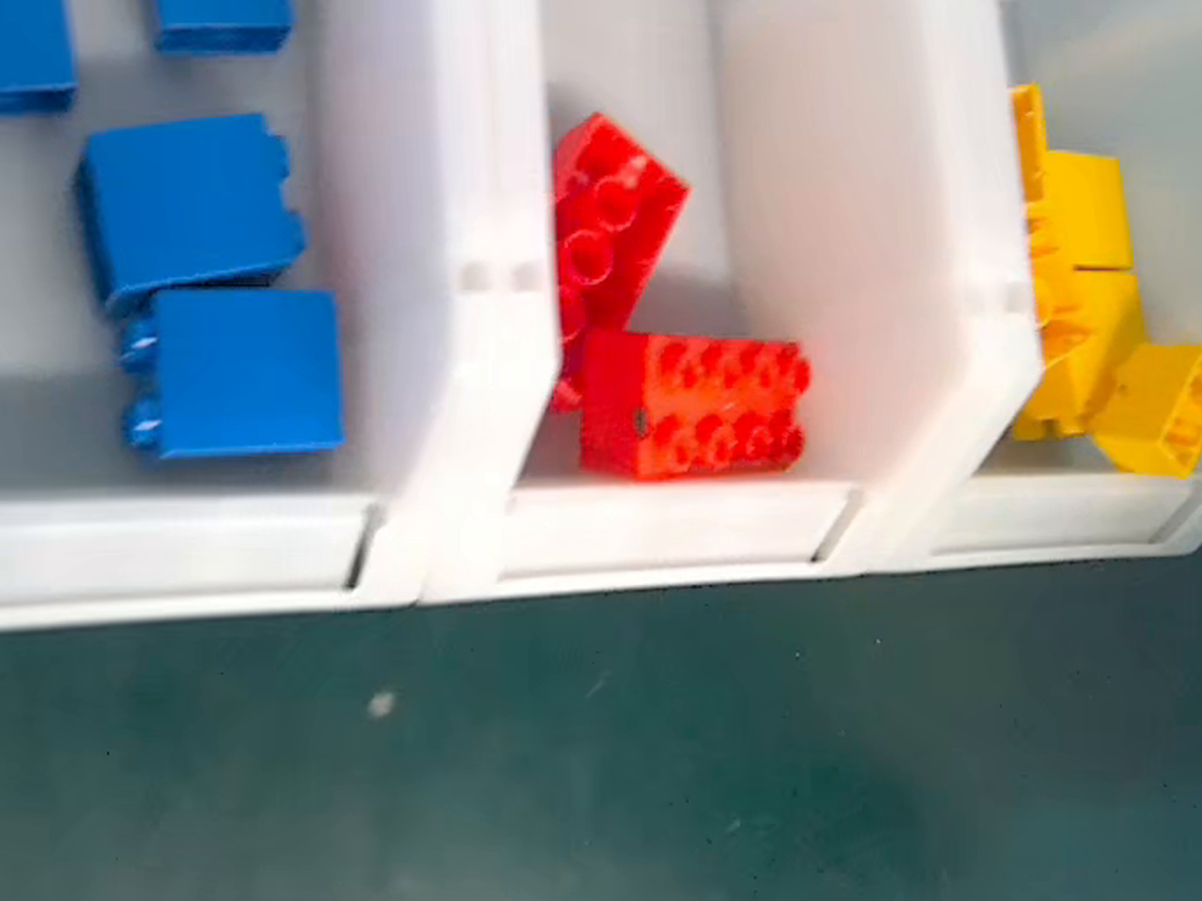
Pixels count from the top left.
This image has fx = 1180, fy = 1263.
If someone blew on the yellow brick @ <1095, 325> from the side facing away from the middle of the photo, which way would it drift in the image, left or right?
Answer: Left.
If I'm looking into the lens and want the blue brick @ <227, 353> moved next to the small yellow lego @ <1153, 427>, do I move it to my right or left?
Answer: Left.
Suppose the frame were flipped horizontally; would the blue brick @ <227, 353> then be rightward of the yellow brick @ <1095, 325>?
Answer: Yes.
